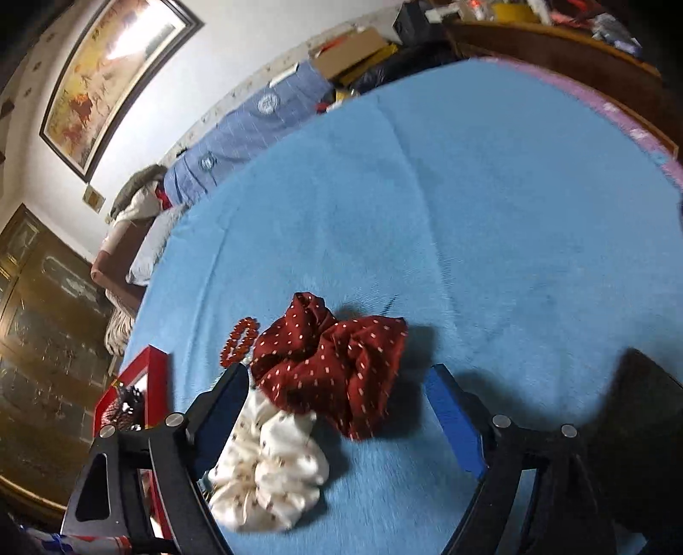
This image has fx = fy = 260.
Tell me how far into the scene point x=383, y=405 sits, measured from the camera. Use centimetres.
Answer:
11.8 cm.
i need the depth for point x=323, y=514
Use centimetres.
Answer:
11.5 cm.
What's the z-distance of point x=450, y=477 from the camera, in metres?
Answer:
0.097 m.
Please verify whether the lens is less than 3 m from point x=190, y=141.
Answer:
Yes.
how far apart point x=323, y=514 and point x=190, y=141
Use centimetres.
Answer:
226.3 cm.
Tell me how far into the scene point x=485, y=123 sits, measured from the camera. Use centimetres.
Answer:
20.6 cm.
